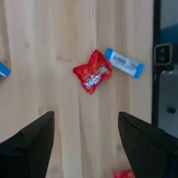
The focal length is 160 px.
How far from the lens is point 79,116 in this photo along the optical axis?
0.358 metres

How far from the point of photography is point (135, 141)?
0.281ft

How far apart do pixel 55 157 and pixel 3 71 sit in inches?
8.48

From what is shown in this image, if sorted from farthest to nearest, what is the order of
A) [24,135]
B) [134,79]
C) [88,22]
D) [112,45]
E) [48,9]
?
[134,79]
[112,45]
[88,22]
[48,9]
[24,135]

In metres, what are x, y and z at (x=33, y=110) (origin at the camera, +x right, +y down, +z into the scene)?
(-0.116, 0.045, 0.321)

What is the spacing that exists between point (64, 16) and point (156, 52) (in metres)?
0.222

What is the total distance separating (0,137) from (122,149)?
28.5 cm

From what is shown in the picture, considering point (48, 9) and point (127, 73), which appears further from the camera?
point (127, 73)

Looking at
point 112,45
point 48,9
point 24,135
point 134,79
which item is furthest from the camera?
point 134,79

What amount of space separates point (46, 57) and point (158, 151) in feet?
0.945

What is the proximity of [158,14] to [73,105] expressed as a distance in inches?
11.29

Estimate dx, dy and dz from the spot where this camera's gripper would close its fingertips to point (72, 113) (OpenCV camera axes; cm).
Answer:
(-3.5, 3.4, 24.1)

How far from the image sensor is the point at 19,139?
64mm

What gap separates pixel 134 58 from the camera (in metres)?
0.384

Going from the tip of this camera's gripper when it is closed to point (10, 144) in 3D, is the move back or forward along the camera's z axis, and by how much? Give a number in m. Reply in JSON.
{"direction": "back", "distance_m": 0.050}

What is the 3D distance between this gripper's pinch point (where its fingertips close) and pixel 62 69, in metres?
0.235

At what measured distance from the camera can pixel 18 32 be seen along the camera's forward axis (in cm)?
29.3

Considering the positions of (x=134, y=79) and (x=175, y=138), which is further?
(x=134, y=79)

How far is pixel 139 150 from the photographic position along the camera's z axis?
8.2 centimetres

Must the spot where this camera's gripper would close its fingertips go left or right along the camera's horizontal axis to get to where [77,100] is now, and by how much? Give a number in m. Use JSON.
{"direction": "left", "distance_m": 0.025}

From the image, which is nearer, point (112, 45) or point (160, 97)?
point (112, 45)

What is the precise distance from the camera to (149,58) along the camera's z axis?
0.397 metres

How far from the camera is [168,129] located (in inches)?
17.55

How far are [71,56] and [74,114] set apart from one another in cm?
12.6

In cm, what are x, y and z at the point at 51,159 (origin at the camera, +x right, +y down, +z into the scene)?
(-8.5, 15.9, 34.9)

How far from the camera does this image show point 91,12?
1.099 ft

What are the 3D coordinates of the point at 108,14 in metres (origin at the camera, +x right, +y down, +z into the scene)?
(0.039, -0.159, 0.348)
